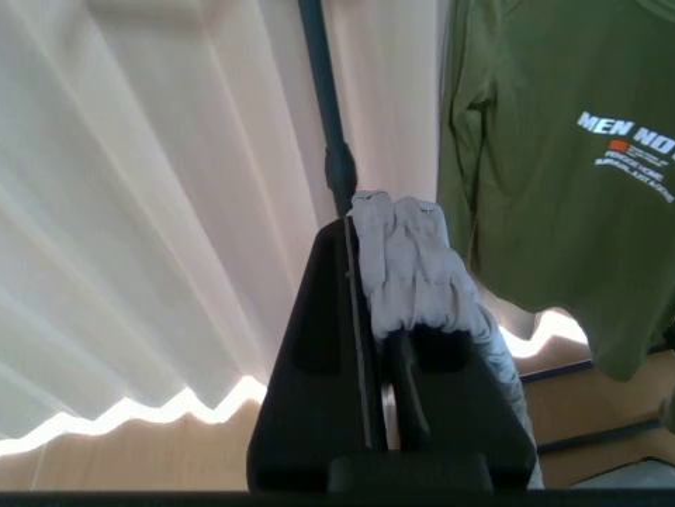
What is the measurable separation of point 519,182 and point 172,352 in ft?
2.482

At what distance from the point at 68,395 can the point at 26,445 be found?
0.336 metres

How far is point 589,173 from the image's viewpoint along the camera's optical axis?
50.0 centimetres

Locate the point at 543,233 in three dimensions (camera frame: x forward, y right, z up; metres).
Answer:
(0.607, 0.271, 0.027)

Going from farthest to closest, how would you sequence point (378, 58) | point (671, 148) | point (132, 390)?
point (132, 390) → point (378, 58) → point (671, 148)

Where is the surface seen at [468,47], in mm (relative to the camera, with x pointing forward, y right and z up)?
(471, 135, 213)

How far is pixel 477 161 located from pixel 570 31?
236 mm

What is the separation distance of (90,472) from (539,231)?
120.4 centimetres

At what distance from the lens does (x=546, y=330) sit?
3.902 feet

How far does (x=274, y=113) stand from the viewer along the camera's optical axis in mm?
582

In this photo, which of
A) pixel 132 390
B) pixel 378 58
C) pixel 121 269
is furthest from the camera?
pixel 132 390

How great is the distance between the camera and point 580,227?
0.566 metres

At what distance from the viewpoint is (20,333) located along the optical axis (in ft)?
2.765

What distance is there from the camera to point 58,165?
592mm

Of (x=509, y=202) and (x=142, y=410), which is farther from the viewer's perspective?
(x=142, y=410)

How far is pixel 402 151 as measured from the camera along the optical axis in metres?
0.656

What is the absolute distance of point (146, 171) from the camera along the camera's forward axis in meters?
0.612

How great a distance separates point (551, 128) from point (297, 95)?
300 millimetres

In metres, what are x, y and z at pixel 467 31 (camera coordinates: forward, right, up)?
(0.460, 0.131, 0.223)

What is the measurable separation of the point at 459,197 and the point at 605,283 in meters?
0.231

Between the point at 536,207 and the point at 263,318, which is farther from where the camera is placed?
the point at 263,318

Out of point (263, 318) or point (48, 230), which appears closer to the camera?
point (48, 230)

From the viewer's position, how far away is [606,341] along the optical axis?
27.23 inches
